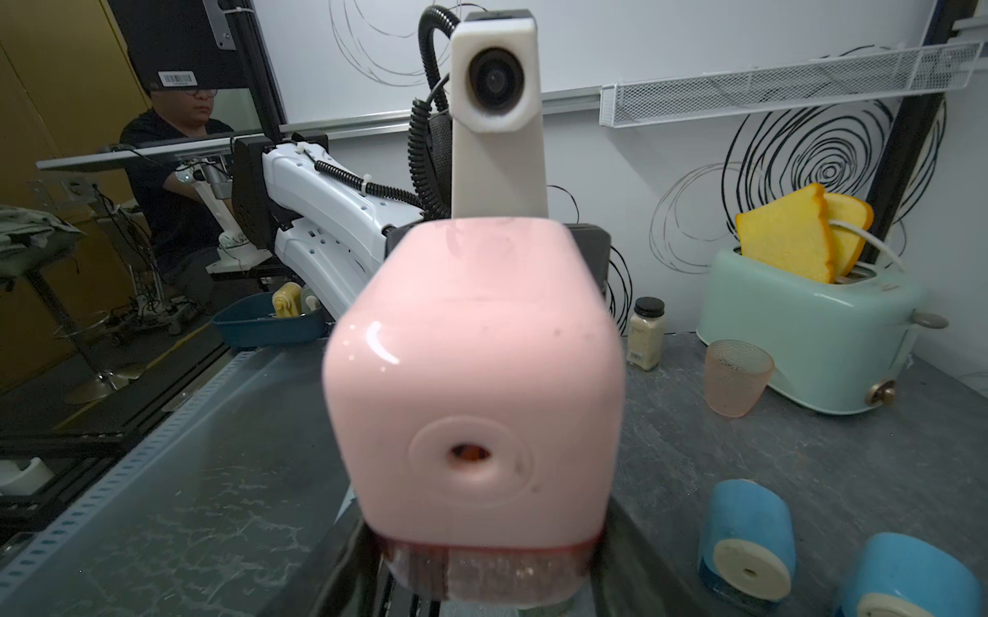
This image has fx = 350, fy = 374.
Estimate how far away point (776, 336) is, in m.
0.470
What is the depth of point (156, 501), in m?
0.445
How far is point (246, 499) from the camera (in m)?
0.434
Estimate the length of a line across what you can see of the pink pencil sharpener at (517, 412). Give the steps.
True size ≈ 4.8 cm
Edge pixels: (329, 412), (621, 412)
Size in the image = 621 - 329 = 292 px
